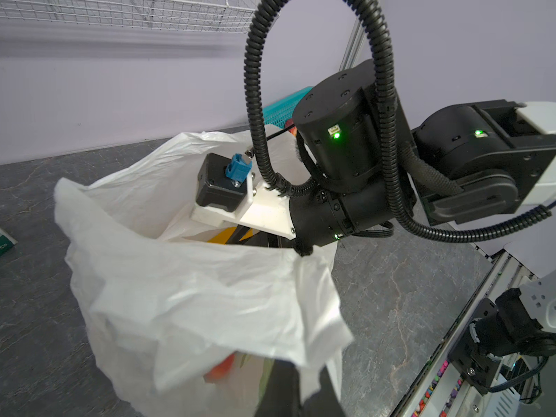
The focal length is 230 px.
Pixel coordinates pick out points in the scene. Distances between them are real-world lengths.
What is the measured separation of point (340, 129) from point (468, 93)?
0.687 m

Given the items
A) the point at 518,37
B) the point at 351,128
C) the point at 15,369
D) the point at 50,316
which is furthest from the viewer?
the point at 518,37

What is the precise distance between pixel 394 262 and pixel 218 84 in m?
0.619

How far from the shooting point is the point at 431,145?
178 mm

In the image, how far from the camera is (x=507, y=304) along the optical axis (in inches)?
14.80

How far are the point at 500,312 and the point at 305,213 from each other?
44.1 cm

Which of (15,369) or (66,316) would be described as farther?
(66,316)

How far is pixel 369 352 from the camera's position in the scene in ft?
1.295

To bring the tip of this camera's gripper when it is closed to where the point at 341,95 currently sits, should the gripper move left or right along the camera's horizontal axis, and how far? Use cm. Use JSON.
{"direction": "right", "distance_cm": 3.6}

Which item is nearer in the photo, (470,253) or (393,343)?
(393,343)

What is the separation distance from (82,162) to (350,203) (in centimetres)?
58.6

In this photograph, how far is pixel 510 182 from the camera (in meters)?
0.142

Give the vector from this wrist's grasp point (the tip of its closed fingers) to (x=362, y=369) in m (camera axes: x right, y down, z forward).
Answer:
(0.134, 0.196, 0.282)

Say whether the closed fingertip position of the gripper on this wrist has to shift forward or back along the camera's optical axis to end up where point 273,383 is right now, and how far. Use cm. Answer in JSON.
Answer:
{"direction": "back", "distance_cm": 2.7}

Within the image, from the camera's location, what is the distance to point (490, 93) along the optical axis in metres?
0.554

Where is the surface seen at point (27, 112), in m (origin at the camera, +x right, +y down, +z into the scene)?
(-0.474, -0.171, 0.480)

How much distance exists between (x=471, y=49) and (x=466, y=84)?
77mm

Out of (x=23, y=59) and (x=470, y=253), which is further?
(x=470, y=253)

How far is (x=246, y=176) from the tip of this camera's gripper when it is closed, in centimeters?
11.3

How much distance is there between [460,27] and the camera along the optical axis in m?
0.566

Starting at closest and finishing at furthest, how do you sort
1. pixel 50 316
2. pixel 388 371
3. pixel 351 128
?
pixel 351 128, pixel 50 316, pixel 388 371

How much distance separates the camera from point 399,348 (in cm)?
40.8

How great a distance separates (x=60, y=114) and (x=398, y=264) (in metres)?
0.777

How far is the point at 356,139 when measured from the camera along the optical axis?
0.154 meters

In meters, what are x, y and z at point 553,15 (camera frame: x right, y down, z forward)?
(0.572, -0.376, 0.442)

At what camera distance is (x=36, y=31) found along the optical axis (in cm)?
42.0

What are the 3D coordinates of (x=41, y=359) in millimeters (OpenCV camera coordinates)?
(-300, 179, 323)
